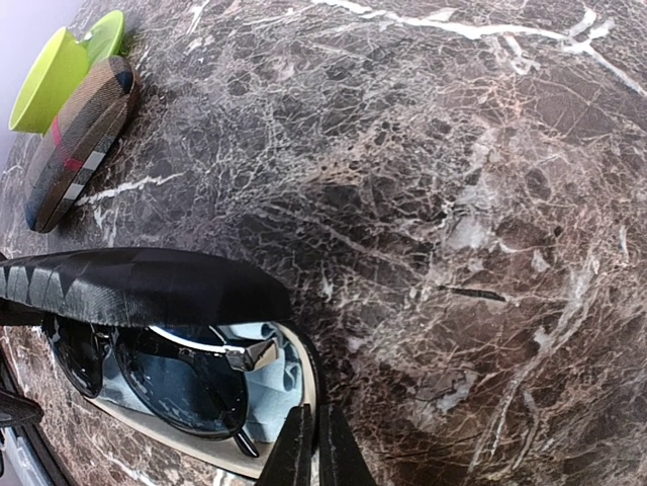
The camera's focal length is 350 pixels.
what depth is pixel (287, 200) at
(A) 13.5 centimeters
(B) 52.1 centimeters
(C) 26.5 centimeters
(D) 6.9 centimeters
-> A
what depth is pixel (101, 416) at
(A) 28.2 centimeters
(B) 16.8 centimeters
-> B
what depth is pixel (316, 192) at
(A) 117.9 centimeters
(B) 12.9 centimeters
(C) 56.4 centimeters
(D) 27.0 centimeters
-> B
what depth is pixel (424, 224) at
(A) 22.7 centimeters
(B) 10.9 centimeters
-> B
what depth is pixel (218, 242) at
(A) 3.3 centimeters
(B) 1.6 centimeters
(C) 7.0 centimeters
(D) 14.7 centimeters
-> D
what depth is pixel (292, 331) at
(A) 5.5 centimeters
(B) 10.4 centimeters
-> B
